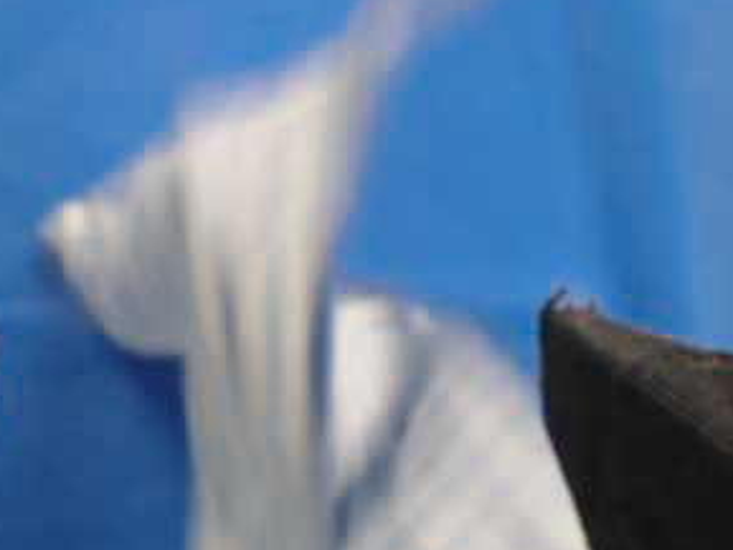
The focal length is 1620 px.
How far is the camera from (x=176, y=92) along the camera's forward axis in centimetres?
66.1

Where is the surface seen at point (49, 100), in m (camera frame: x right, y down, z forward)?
(-0.131, -0.073, 0.661)

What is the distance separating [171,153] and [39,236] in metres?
0.062

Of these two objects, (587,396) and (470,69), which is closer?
(587,396)

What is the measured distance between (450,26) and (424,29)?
1.1 cm

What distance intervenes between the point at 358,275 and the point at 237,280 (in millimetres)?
49

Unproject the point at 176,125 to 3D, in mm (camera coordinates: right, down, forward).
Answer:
(-77, -61, 653)

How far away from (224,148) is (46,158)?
0.242 ft

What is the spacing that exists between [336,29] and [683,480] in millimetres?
565

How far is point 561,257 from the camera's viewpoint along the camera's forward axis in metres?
0.619

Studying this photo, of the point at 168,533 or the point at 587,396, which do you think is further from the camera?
the point at 168,533

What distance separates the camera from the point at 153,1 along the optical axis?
26.96 inches

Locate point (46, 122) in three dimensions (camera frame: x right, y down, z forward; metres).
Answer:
(-0.131, -0.063, 0.655)

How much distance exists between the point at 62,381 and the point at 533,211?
192 mm

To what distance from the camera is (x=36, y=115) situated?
65.8 cm

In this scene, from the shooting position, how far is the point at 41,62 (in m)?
0.670

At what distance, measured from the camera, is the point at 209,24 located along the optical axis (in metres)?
0.678

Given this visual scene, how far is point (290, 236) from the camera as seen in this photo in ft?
2.003

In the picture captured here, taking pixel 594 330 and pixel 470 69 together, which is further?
pixel 470 69

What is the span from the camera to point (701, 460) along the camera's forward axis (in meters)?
0.119

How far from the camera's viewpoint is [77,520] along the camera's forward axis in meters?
0.571
